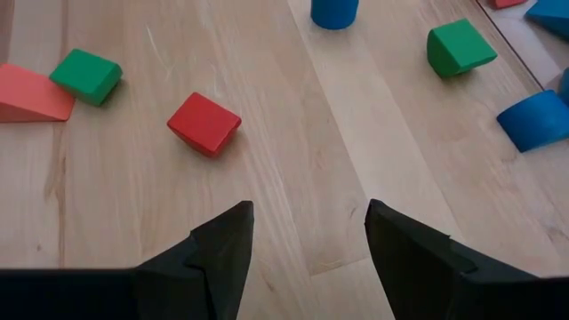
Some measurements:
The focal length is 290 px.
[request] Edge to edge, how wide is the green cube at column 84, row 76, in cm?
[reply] It measures about 4.0 centimeters.
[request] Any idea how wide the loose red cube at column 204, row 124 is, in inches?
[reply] 1.6 inches, roughly.
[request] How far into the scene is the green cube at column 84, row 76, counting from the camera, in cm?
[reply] I'd estimate 19.9 centimeters.
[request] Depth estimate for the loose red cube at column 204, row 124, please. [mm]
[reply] Somewhere near 182 millimeters.
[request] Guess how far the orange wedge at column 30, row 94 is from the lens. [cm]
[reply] It's 19.8 centimeters away.
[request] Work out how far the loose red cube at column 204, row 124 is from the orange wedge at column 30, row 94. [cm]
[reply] Close to 12.7 centimeters.
